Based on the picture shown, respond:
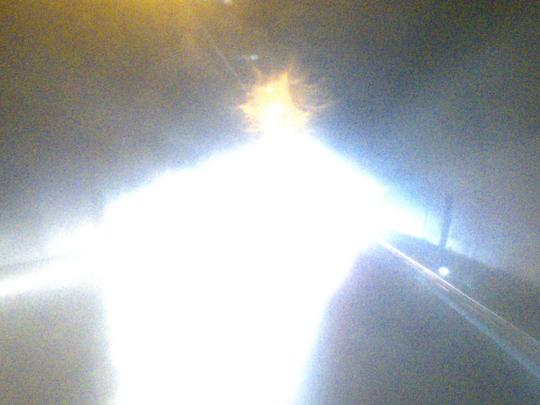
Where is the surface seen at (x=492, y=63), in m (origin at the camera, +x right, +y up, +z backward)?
(4.51, 2.70, -15.72)

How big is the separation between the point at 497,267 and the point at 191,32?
8.20 m

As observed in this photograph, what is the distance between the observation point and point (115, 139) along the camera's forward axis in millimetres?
25345

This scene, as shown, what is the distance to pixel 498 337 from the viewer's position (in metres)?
8.98

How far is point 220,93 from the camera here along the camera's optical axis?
27493mm

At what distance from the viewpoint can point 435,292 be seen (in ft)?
44.1

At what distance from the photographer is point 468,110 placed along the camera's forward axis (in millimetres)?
19752

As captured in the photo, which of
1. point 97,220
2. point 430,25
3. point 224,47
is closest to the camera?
point 430,25

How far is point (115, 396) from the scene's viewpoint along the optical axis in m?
6.31

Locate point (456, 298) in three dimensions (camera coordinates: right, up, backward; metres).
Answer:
(3.03, -1.49, -12.68)

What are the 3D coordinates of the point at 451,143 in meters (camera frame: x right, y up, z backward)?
(5.26, 1.64, -22.63)

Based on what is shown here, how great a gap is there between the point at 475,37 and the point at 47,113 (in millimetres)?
10218

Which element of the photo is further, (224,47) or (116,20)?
(224,47)

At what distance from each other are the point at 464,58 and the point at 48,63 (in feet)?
30.6

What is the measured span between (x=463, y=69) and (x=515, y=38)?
4.89 meters

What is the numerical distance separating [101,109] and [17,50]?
273 inches

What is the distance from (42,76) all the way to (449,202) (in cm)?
1239

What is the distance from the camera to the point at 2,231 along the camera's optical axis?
16.8 metres

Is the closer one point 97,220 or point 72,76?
point 72,76

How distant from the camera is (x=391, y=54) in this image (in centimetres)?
1983

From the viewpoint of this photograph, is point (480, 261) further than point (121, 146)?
No

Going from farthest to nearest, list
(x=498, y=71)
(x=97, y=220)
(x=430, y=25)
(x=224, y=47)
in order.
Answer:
1. (x=97, y=220)
2. (x=224, y=47)
3. (x=430, y=25)
4. (x=498, y=71)

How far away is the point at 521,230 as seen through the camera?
14.8m
